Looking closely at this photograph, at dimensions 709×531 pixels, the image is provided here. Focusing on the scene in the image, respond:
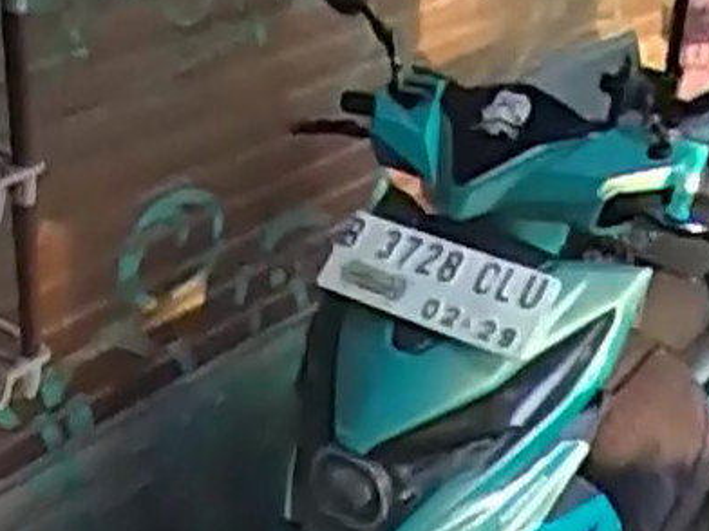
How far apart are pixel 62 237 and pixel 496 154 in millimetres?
475

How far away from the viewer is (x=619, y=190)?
1261mm

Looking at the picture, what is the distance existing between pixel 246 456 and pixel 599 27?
1071 mm

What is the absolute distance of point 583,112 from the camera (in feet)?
4.24

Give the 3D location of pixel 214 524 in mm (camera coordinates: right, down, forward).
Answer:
(-170, 315, 1535)

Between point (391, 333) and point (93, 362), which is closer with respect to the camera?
point (391, 333)

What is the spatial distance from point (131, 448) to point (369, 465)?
40.0 cm

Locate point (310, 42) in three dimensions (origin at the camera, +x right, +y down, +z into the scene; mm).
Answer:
(-50, -253, 1434)

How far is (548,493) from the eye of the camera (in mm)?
1305

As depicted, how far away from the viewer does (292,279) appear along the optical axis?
157.7cm

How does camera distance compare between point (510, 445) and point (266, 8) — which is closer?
point (510, 445)

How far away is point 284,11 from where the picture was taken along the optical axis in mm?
1450

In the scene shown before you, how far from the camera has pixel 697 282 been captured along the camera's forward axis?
1636mm

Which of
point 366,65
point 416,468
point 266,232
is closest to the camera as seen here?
point 416,468

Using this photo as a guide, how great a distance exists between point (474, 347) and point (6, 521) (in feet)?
2.15

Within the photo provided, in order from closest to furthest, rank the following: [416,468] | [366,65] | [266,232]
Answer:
[416,468] < [366,65] < [266,232]

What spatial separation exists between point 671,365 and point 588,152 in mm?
359

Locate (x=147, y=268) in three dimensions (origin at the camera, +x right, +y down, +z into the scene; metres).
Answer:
(-0.255, 0.003, 1.550)

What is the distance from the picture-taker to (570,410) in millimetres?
1314

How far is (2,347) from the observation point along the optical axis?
102.0 cm

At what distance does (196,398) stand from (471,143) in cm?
46.8

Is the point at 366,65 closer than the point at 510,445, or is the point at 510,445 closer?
the point at 510,445

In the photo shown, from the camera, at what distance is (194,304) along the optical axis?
157.2 centimetres
